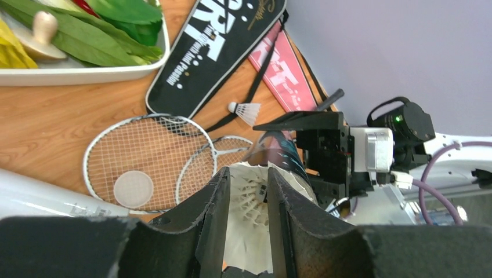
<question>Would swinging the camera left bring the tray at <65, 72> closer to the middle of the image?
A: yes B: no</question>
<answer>A: yes</answer>
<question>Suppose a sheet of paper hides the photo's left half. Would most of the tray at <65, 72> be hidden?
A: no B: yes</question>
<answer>B: yes</answer>
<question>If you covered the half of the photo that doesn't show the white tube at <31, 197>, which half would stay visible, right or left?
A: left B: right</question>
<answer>A: left</answer>
